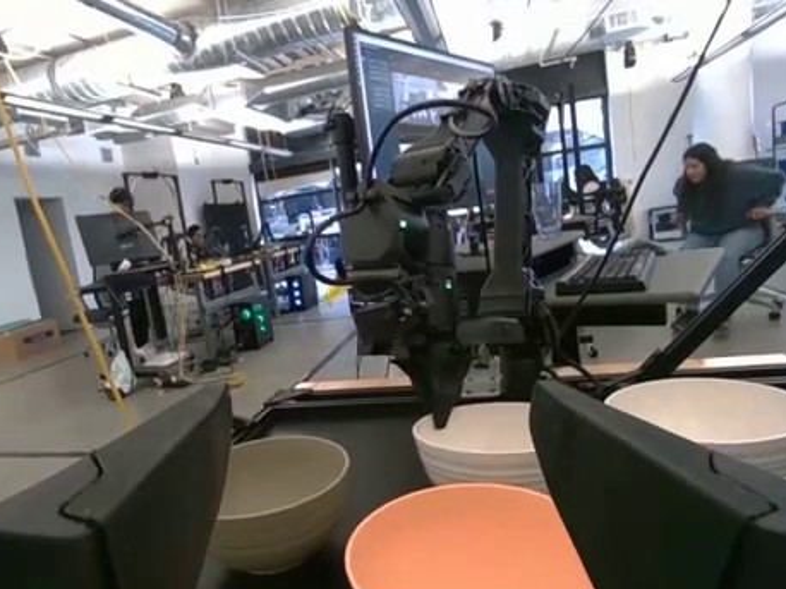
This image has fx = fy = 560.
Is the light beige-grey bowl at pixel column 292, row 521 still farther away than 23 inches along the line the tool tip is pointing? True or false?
False

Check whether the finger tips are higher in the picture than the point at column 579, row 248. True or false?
False

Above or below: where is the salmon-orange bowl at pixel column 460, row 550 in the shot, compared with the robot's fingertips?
Below

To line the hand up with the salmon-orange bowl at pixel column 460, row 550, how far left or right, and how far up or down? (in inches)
3.1 to the right / 9.2 down

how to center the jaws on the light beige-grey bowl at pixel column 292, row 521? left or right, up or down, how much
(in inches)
1.7 to the left / 9.2 down

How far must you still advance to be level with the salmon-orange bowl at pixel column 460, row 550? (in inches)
8.4

